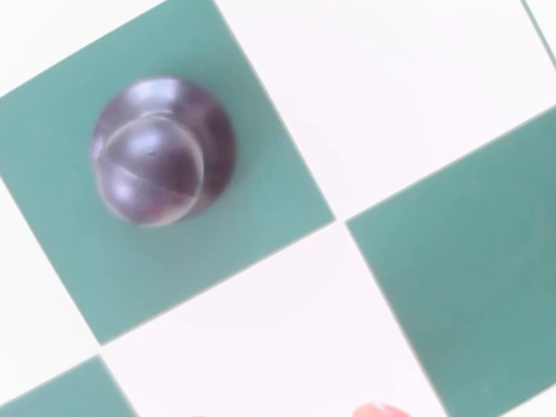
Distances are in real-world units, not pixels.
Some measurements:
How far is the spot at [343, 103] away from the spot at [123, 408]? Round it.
5 centimetres.
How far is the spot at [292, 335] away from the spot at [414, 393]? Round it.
2 centimetres.
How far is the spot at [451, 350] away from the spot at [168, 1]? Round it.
6 centimetres.
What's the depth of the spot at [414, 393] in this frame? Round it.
13 centimetres.
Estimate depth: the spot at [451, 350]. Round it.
13 centimetres.
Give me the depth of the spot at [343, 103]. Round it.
13 centimetres.
